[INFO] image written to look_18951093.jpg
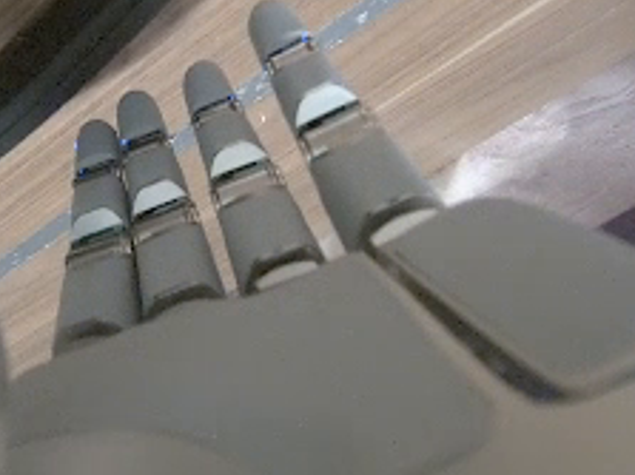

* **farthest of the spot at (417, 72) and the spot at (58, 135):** The spot at (417, 72).
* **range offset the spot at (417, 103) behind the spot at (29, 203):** 0.129 metres.
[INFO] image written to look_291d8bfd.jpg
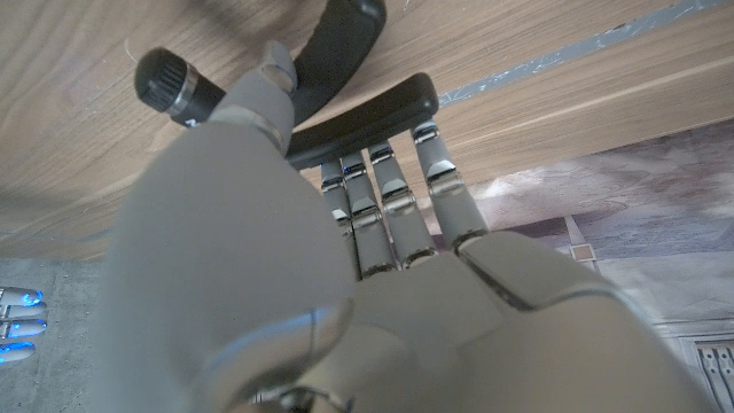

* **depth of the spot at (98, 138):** 0.237 metres.
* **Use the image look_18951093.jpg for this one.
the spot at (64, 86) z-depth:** 0.170 metres.
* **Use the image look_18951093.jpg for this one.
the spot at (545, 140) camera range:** 0.531 metres.
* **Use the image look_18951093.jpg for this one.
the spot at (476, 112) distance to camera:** 0.450 metres.
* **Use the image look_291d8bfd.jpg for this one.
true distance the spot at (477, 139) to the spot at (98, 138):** 0.403 metres.
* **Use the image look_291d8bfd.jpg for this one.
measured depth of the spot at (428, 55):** 0.198 metres.
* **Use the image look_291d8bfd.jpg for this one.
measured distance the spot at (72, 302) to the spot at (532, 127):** 1.020 metres.
